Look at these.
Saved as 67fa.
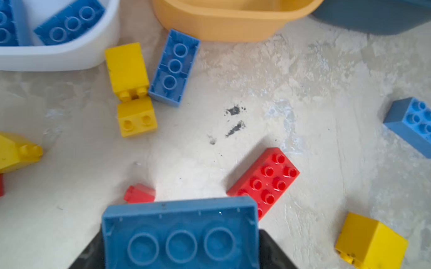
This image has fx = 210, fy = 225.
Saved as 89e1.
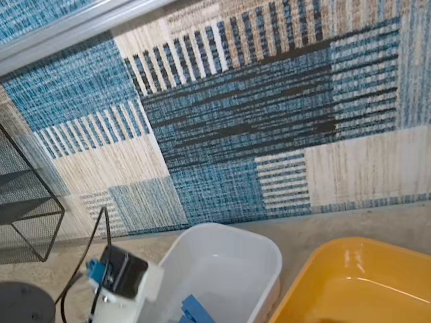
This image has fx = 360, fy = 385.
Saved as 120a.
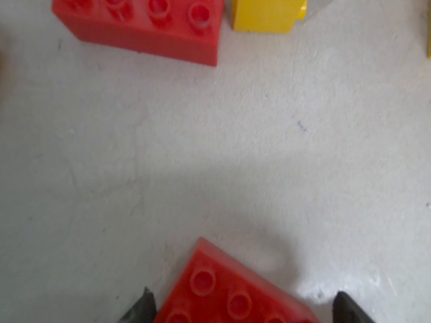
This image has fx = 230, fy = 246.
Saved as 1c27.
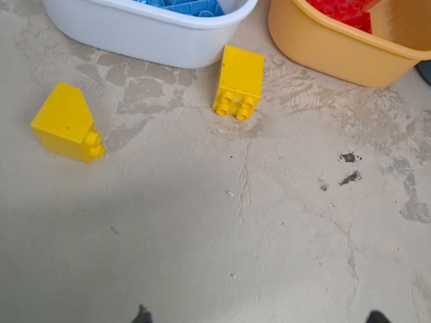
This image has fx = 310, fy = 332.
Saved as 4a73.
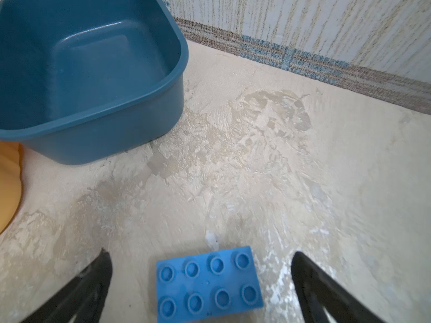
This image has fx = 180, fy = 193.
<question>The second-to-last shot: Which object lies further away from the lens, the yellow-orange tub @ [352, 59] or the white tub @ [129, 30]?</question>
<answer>The yellow-orange tub.</answer>
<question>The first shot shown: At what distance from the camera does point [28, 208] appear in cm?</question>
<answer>17 centimetres.</answer>
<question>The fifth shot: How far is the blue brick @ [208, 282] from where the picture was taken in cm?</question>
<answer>11 centimetres.</answer>
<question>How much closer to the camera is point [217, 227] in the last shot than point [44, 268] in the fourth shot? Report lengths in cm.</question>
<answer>5 centimetres.</answer>
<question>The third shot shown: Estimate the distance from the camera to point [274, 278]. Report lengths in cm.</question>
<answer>11 centimetres.</answer>
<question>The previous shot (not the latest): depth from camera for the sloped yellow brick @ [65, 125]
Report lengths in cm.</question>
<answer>20 centimetres.</answer>
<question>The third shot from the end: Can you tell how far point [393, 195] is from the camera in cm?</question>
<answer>11 centimetres.</answer>
